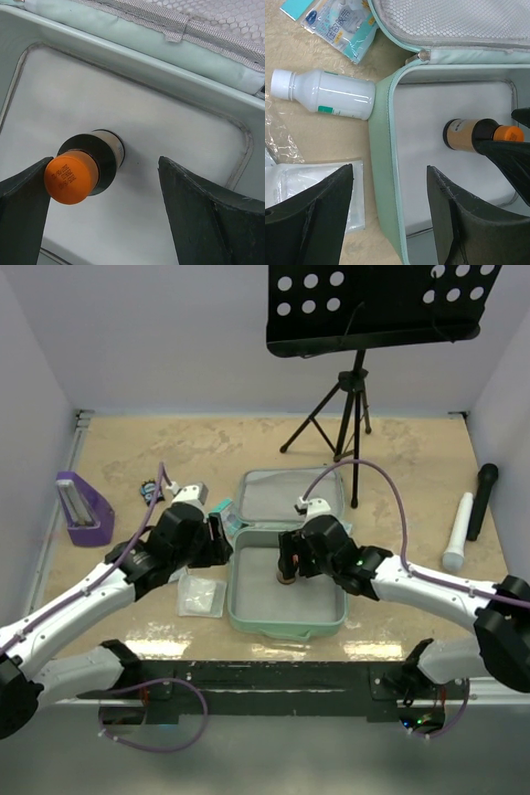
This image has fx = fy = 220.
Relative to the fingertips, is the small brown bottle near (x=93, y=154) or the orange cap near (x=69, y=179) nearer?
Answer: the small brown bottle
